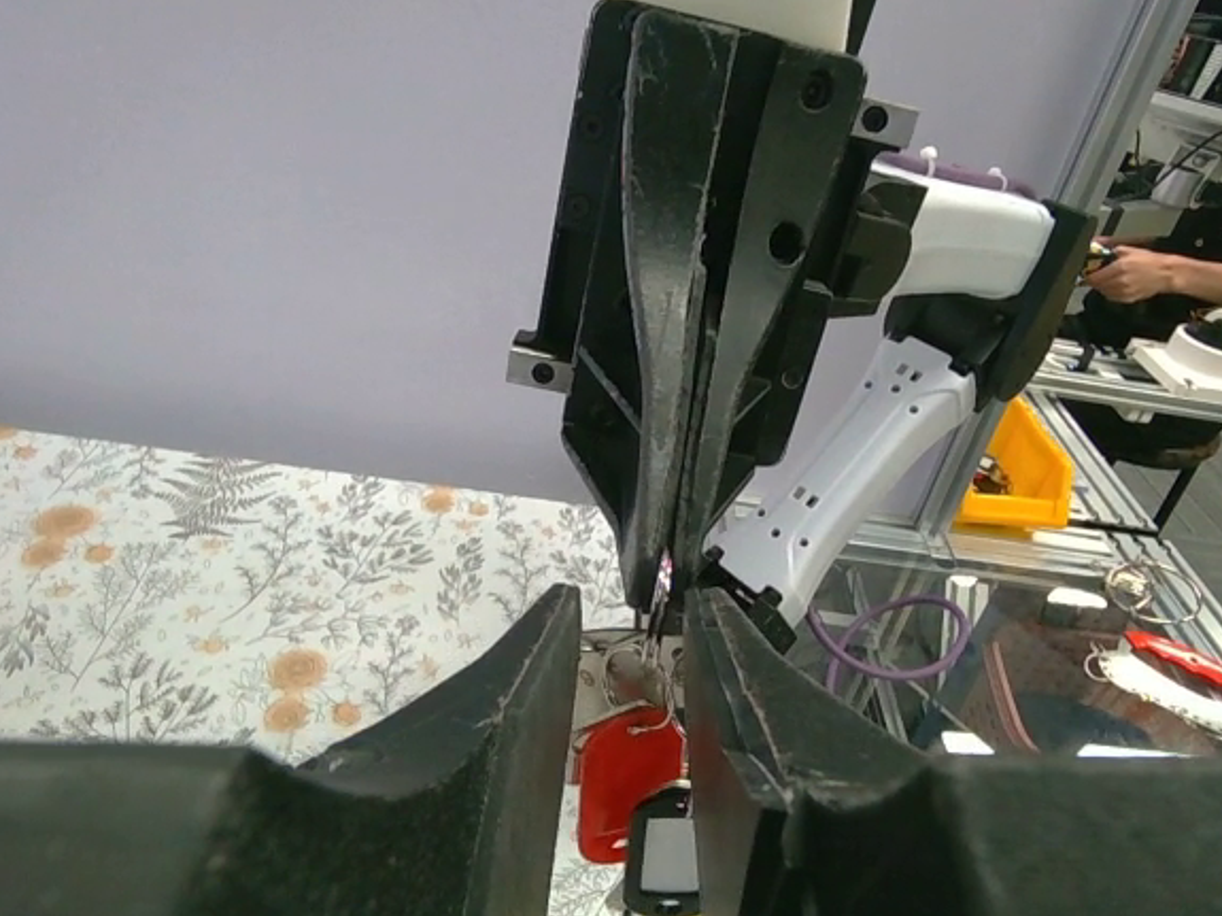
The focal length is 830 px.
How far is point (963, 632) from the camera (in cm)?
72.0
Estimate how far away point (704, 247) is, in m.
0.174
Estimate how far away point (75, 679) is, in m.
0.552
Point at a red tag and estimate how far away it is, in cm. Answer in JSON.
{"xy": [625, 768], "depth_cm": 16.6}
